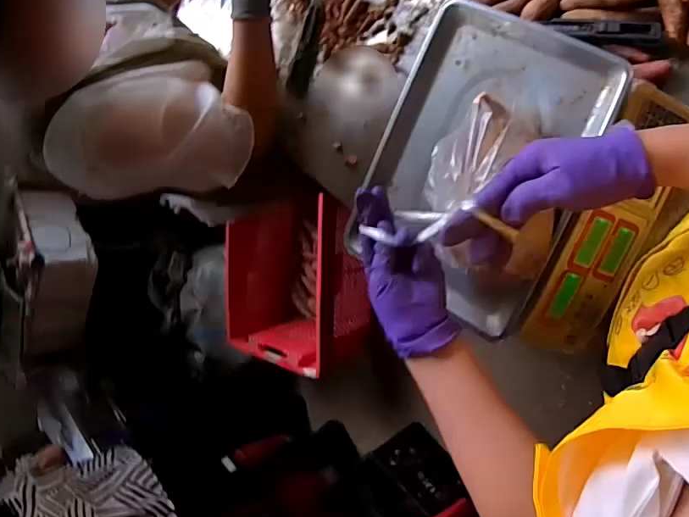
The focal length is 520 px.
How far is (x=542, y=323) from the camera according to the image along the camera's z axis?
57.6 centimetres

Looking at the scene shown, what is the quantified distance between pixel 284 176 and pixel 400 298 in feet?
4.761

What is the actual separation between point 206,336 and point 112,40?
4.823 ft

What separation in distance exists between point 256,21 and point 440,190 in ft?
1.279

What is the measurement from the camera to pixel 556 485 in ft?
0.832

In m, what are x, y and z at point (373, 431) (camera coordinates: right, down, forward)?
(0.097, 0.728, 2.119)

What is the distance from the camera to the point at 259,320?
197.3 centimetres

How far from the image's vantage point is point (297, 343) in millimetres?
1856

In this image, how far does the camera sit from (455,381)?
0.472m

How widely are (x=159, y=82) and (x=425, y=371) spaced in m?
0.482

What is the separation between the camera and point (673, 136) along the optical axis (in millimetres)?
296

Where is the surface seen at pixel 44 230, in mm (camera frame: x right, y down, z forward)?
(-1140, -57, 1720)

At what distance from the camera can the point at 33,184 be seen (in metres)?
1.776

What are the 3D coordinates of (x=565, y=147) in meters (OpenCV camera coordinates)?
(0.152, -0.076, 0.332)

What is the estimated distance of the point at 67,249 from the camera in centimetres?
173.7

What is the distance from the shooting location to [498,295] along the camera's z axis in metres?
0.600
